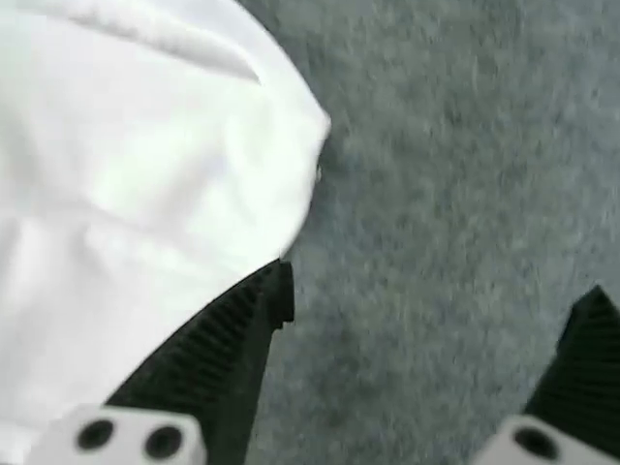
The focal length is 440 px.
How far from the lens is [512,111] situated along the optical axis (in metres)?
0.21

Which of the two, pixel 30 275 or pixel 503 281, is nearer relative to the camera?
pixel 30 275

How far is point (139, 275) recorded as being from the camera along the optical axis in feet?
0.58

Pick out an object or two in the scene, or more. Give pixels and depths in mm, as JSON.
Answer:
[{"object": "white shirt", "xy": [127, 194], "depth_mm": 173}]

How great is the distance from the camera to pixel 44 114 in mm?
163

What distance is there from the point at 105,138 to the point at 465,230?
0.537 ft

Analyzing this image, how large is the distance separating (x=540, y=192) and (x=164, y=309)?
0.611ft

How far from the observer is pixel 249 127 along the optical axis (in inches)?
7.21

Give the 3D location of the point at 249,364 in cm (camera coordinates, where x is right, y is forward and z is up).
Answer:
(-1.3, 10.3, -3.2)

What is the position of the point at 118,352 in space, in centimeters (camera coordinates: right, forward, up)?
(-7.4, 17.6, -5.0)

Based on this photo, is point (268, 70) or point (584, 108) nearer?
point (268, 70)

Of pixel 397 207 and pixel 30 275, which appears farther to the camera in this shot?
pixel 397 207

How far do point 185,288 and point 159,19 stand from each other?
4.18 inches

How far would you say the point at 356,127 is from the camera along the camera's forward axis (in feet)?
0.64

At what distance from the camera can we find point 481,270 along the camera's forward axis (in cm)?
21.6

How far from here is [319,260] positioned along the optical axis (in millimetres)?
194

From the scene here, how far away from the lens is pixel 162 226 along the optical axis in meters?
0.18

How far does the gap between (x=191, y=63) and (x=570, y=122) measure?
7.26 inches
